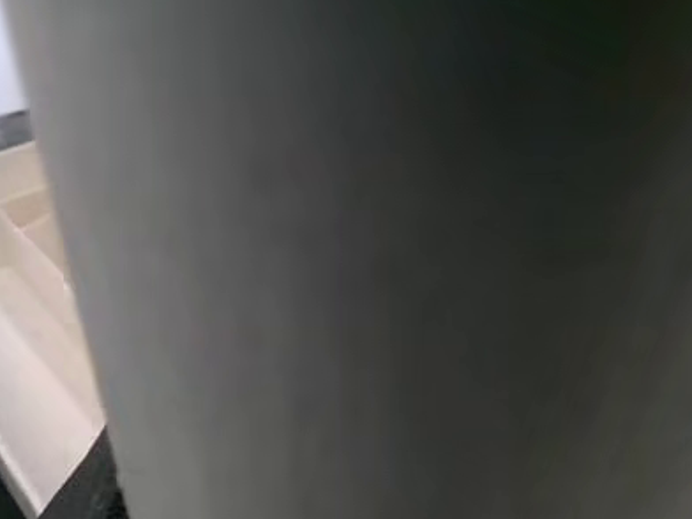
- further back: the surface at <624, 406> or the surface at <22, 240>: the surface at <22, 240>
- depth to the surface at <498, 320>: 0.043 meters
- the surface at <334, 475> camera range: 0.049 meters
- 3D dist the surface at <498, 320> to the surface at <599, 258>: 0.006 meters
